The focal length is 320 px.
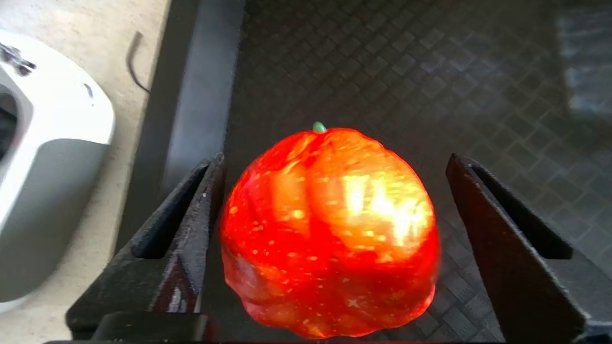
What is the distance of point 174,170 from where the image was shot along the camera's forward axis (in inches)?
7.70

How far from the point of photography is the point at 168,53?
21.1 centimetres

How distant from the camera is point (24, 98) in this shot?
189 mm

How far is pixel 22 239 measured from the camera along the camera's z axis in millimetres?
189

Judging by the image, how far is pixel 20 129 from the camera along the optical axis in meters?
0.186

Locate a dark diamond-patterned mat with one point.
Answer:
(439, 67)

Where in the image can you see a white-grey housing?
[41,190]
